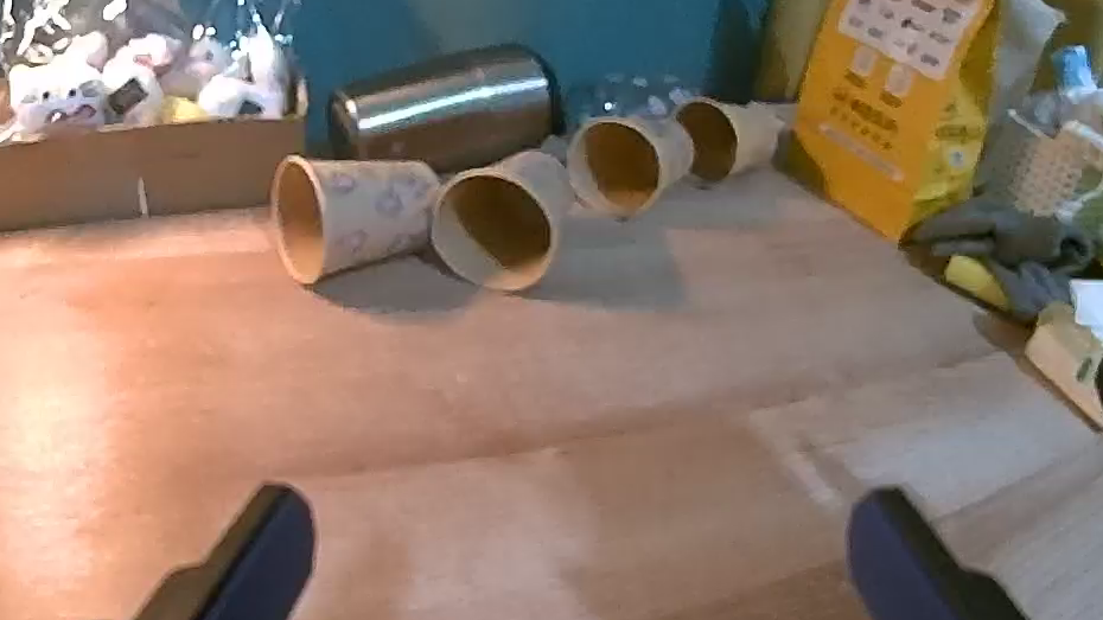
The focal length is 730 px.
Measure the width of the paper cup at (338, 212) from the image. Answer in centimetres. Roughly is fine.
~6 cm.
